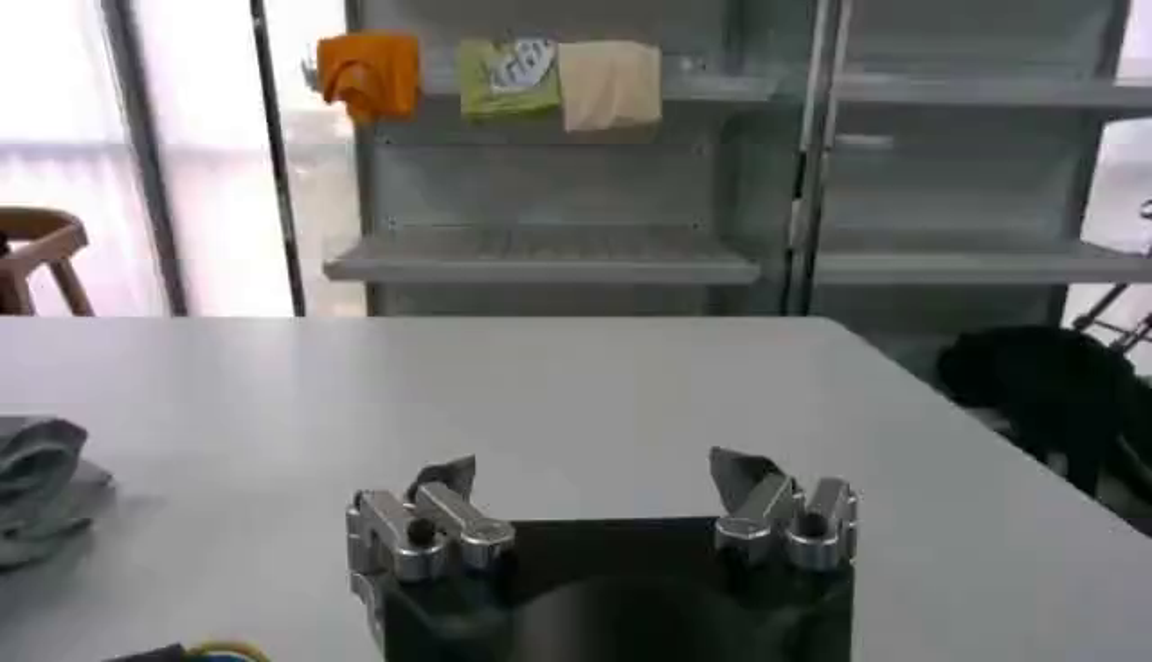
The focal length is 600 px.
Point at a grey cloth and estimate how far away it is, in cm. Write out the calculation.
Location: (54, 486)
Endpoints: (55, 420), (55, 551)
Size in pixels = 551 − 420 = 131 px
Physical size ≈ 7.1 cm
Distance from the camera = focal length × physical size / size in pixels = 600 × 7.1 / 131 = 32.5 cm
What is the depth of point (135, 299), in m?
1.881
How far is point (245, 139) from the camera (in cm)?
169.6
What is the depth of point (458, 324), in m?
0.681
